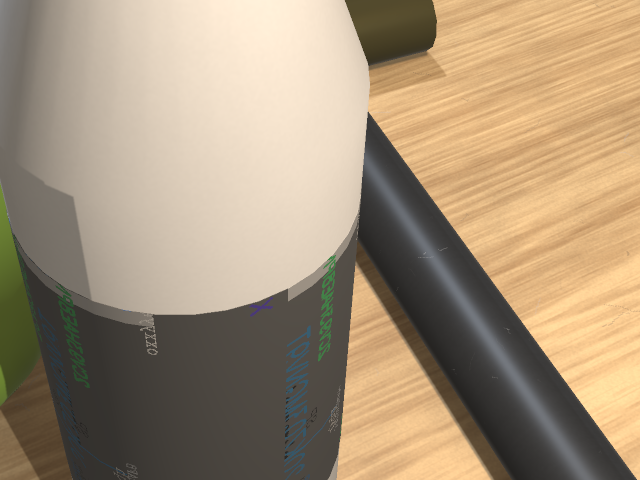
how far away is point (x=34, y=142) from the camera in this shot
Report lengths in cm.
15.5 centimetres
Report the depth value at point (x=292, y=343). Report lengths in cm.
18.6 centimetres
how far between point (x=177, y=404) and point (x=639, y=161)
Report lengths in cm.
23.0 centimetres
